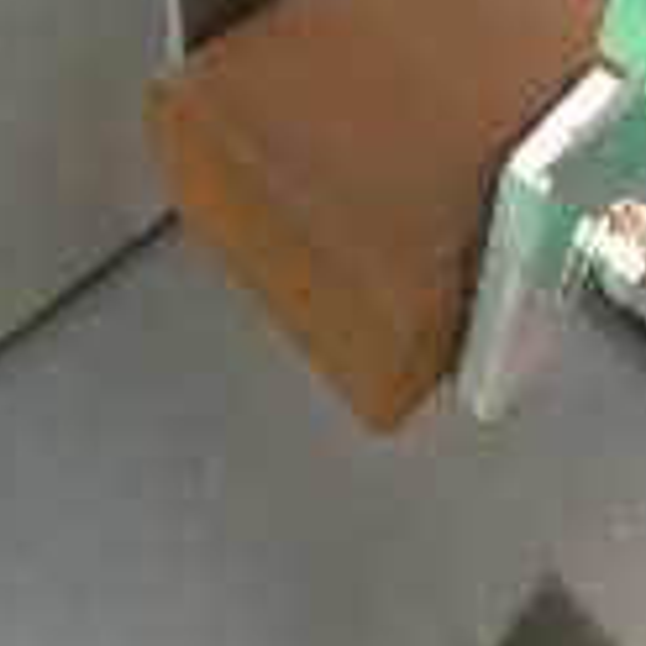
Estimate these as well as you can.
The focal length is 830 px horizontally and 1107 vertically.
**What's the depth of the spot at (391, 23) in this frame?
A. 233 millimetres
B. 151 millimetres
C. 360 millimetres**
B.

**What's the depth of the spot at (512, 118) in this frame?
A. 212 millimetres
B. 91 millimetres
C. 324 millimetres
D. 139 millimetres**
D.

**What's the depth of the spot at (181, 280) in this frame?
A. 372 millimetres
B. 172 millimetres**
A.

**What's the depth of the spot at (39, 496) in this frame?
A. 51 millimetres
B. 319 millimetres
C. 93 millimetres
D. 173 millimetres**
B.

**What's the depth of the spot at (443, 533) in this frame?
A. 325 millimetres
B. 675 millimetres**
A.

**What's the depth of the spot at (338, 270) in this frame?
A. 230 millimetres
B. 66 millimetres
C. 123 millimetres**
C.

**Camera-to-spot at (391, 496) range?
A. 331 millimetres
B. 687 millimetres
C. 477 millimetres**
A.

